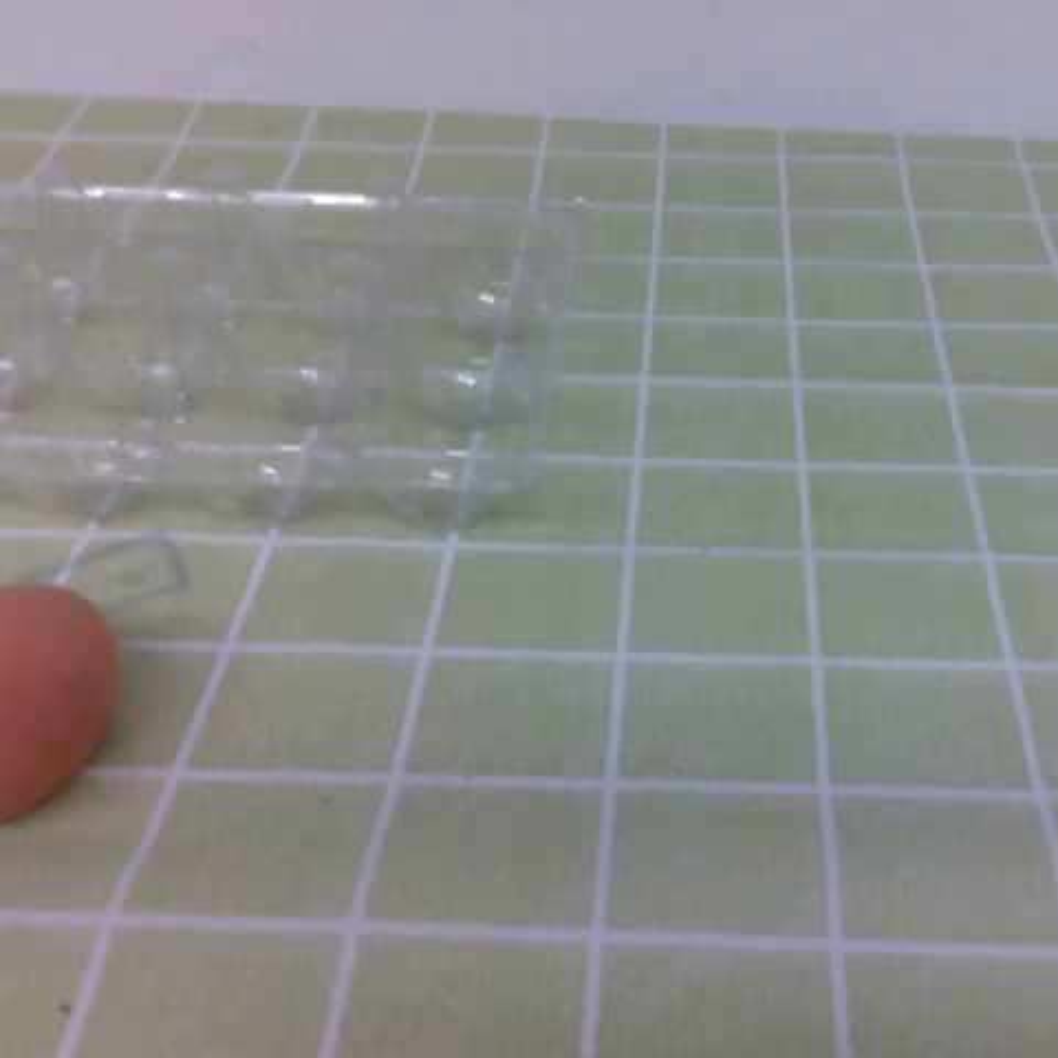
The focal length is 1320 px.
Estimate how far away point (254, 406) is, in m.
0.382
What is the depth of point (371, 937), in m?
0.263
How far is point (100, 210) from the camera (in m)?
0.455
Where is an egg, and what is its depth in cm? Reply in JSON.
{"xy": [45, 695], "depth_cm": 26.5}
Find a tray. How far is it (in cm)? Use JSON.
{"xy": [267, 355], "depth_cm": 40.0}
